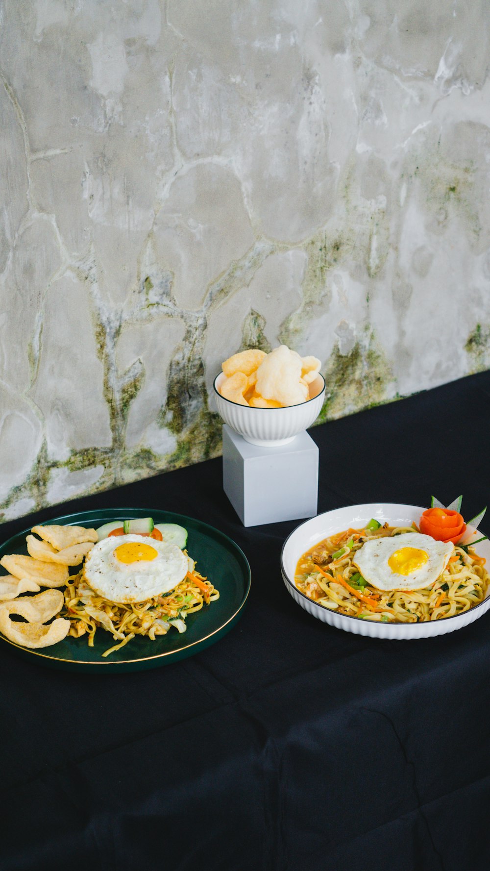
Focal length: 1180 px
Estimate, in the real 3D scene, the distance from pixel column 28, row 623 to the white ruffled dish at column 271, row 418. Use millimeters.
~321 millimeters.

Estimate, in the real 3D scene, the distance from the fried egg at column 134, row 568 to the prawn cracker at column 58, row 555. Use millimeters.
~107 millimeters.

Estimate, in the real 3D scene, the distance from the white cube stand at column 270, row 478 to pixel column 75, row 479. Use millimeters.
~229 millimeters.

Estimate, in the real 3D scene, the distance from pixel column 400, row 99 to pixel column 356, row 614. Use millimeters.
~646 millimeters.

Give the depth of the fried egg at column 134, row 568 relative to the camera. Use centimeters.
~109.4 centimeters.

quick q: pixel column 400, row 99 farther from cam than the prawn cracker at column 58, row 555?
Yes.

